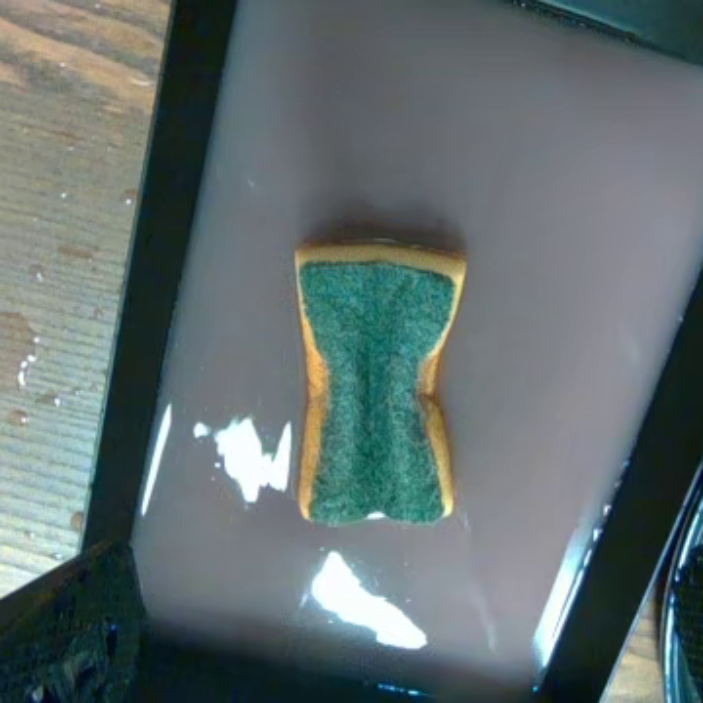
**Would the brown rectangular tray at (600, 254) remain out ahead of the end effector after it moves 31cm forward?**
No.

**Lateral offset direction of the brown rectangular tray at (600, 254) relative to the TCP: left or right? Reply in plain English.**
To reach the brown rectangular tray at (600, 254), the hand has to go right.

